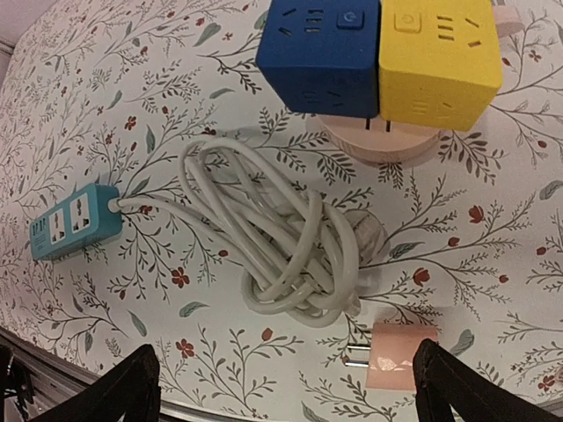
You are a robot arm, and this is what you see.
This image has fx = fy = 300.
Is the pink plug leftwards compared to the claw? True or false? false
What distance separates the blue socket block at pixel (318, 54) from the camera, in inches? 5.0 in
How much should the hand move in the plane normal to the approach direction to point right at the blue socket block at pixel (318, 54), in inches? right: 0.6 in; up: 3.9 in
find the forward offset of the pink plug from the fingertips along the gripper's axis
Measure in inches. 1.9 in
